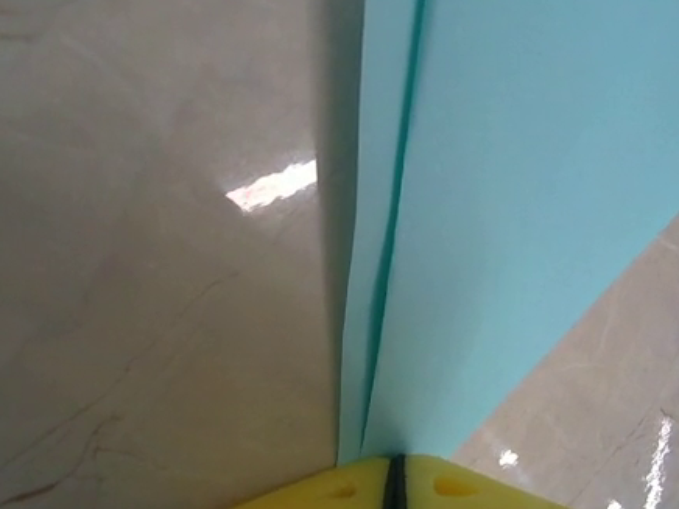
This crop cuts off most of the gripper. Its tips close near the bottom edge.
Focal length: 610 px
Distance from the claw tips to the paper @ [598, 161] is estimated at 2 in.
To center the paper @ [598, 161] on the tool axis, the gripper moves 1 in to the right and 2 in up.
